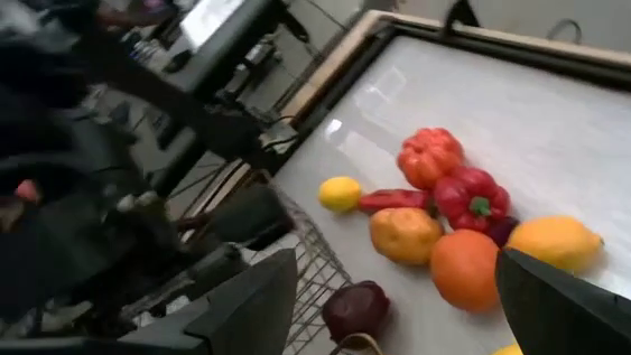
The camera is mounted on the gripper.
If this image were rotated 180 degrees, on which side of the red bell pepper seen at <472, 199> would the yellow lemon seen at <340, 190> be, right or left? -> right
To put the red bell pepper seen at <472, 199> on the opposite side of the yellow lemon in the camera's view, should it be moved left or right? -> left
